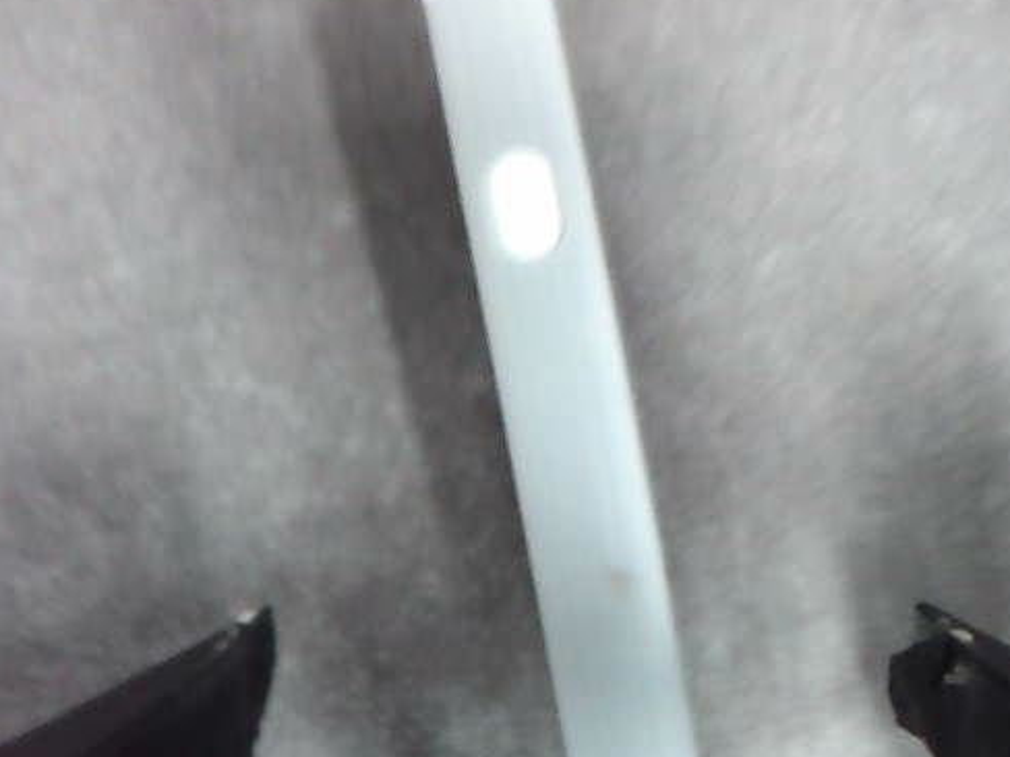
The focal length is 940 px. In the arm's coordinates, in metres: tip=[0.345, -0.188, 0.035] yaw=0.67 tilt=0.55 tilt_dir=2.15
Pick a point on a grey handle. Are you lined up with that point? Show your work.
Grey handle: at (580, 573)
Where the gripper would land: (597, 673)
Offset right in the picture ≈ -0.002 m
Offset up in the picture ≈ 0.014 m
Picture right, in the arm's axes = (cos(yaw), sin(yaw)) = (cos(0.67), sin(0.67)) = (0.784, 0.621)
Picture up, in the arm's axes = (-sin(yaw), cos(yaw)) = (-0.621, 0.784)
Move = offset right × picture right + offset up × picture up = -0.002 × (0.784, 0.621) + 0.014 × (-0.621, 0.784) = (-0.010, 0.010) m
Target = tip + move = (0.345, -0.188) + (-0.010, 0.010) = (0.335, -0.178) m
Length of the move = √((-0.010)² + 0.010²) = 0.014 m
Lined up (within 0.02 m)? 0.014 < 0.02, so yes
